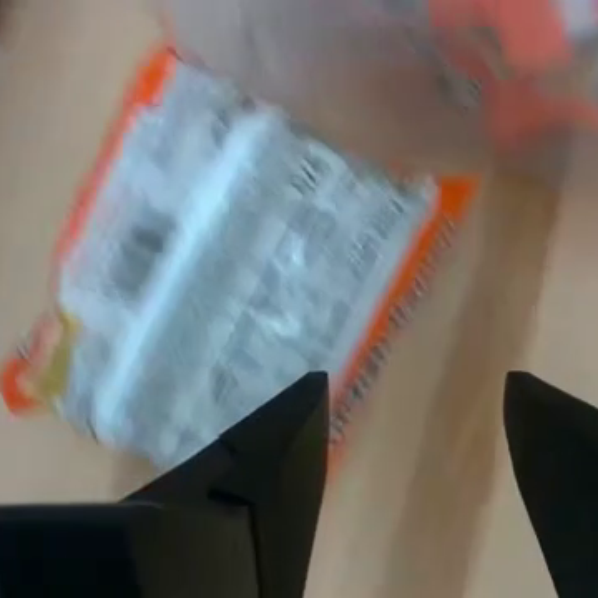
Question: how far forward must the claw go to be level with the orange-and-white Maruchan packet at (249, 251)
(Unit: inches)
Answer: About 2.3 inches.

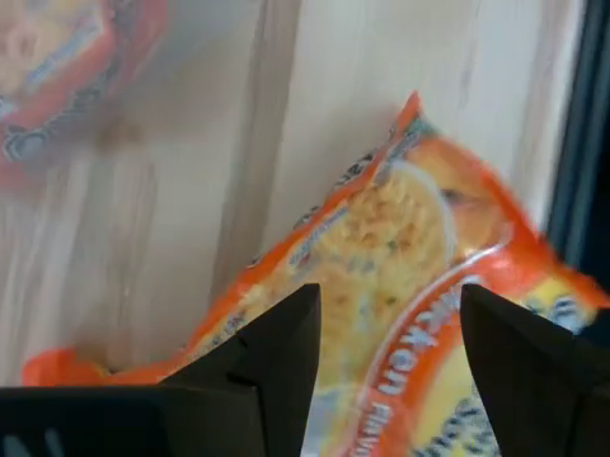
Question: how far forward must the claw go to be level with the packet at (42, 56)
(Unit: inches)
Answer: About 2.1 inches.

